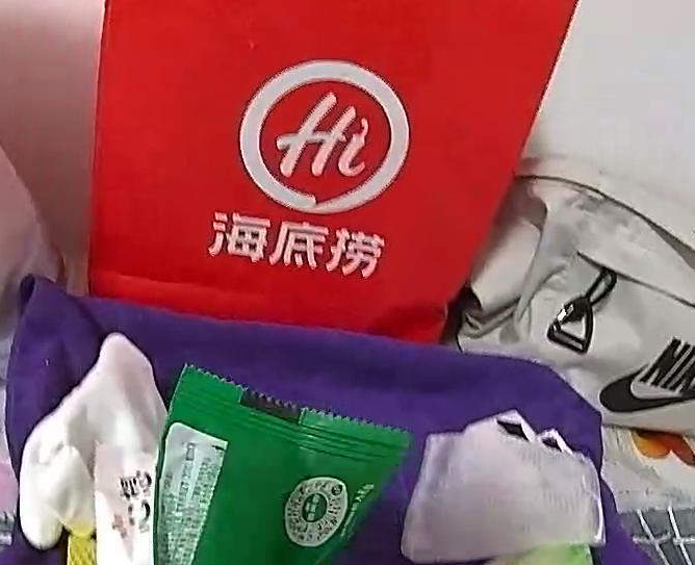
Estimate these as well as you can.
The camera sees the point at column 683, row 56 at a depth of 47.0 cm.
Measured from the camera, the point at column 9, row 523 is 25.3 cm away.
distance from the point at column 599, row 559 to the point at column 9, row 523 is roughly 32.7 cm
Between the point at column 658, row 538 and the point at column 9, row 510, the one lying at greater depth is the point at column 658, row 538.
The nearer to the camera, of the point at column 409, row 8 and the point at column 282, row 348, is the point at column 409, row 8.
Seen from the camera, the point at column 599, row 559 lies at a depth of 33.5 cm.
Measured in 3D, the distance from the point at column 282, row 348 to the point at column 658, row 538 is 29.7 cm.
